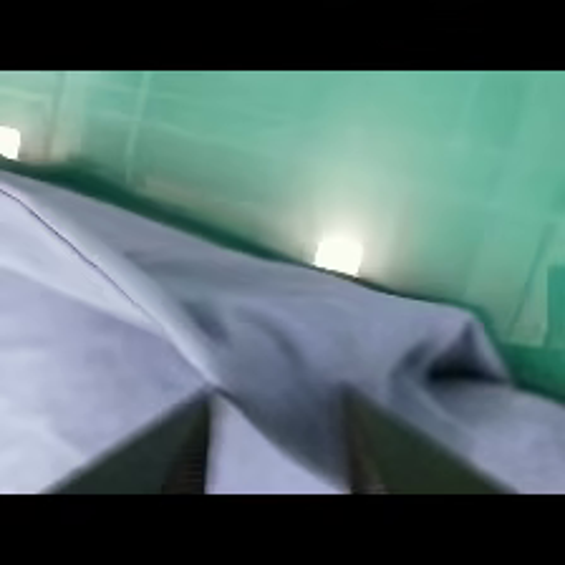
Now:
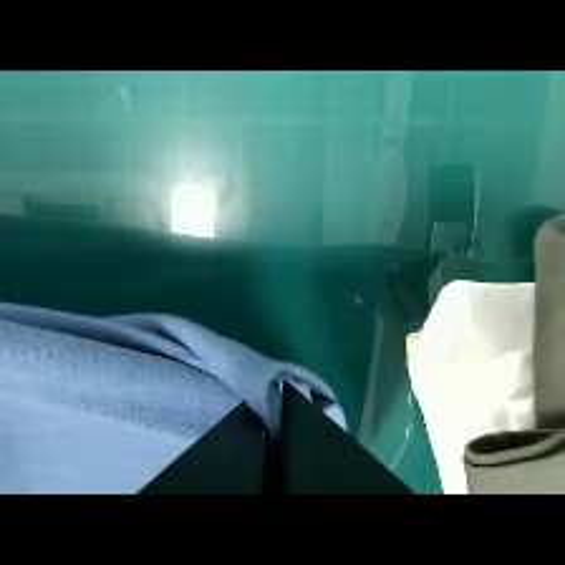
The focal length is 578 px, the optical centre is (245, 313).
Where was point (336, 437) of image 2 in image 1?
on the gripper
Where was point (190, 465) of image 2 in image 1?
on the gripper
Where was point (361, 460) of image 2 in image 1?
on the gripper
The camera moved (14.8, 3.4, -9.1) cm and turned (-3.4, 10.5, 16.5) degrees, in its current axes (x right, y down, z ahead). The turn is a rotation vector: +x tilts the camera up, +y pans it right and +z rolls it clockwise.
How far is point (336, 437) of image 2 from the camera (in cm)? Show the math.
Same point in image 1: it moves with the camera, so can't triangulate
Estimated depth ~ 13.0 cm
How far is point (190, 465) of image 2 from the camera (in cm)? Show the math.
Same point in image 1: it moves with the camera, so can't triangulate
Estimated depth ~ 11.5 cm
